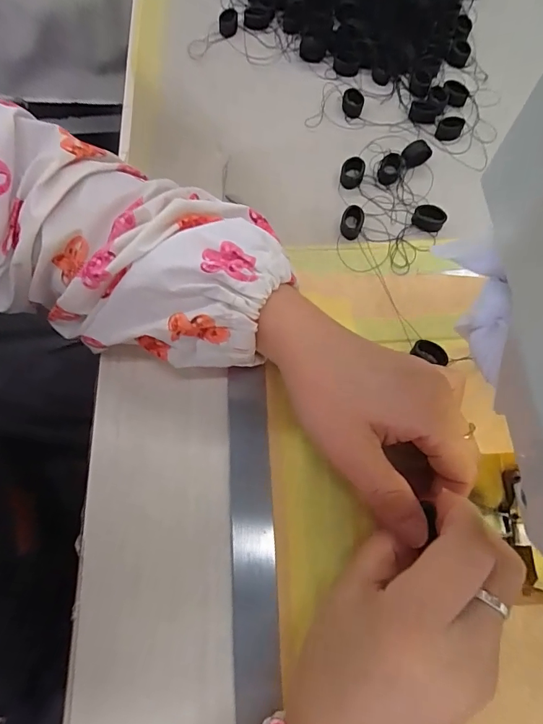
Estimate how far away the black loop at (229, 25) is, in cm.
35.6
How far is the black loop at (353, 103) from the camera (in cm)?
33.0
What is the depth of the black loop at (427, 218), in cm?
29.0
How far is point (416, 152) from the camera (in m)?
0.302
